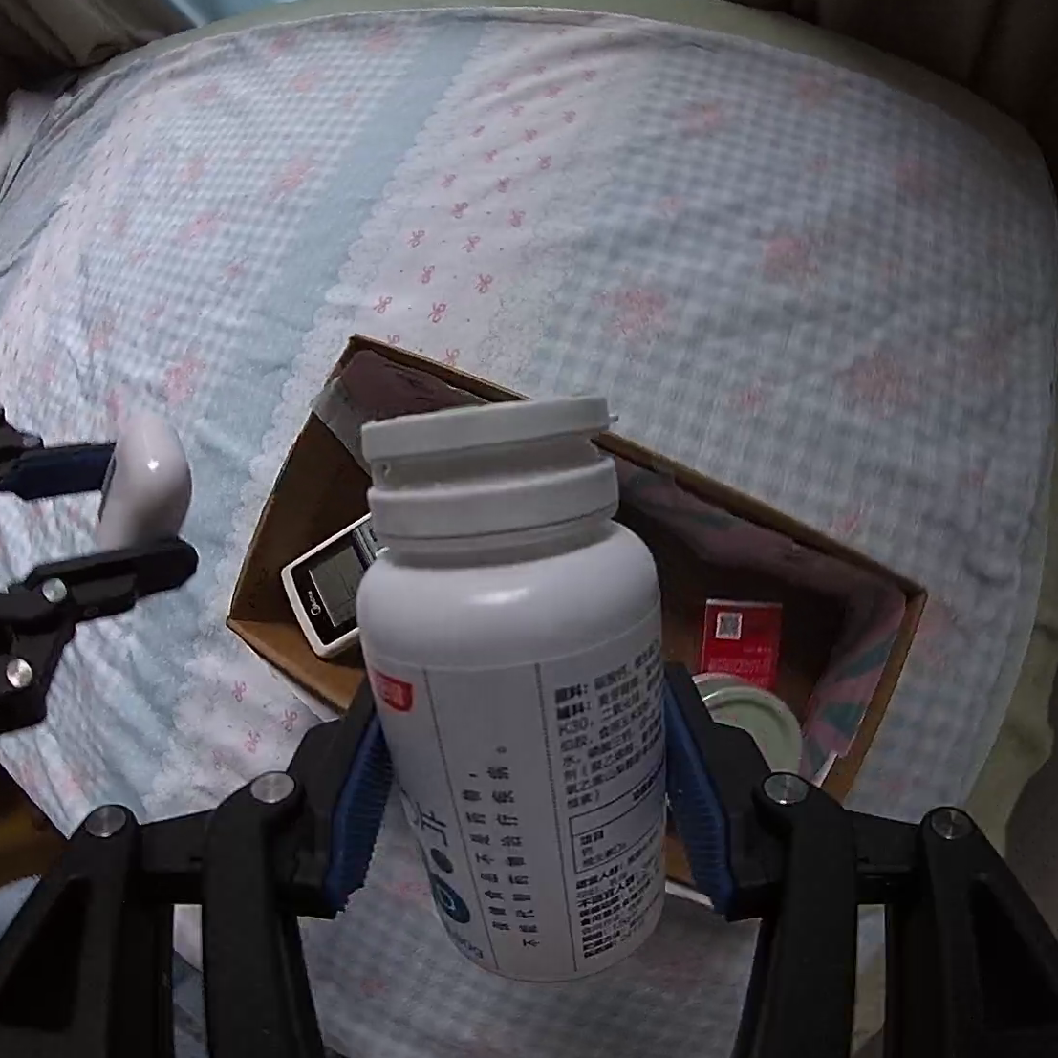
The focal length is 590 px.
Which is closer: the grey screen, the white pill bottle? The white pill bottle
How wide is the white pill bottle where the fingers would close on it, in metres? 0.048 m
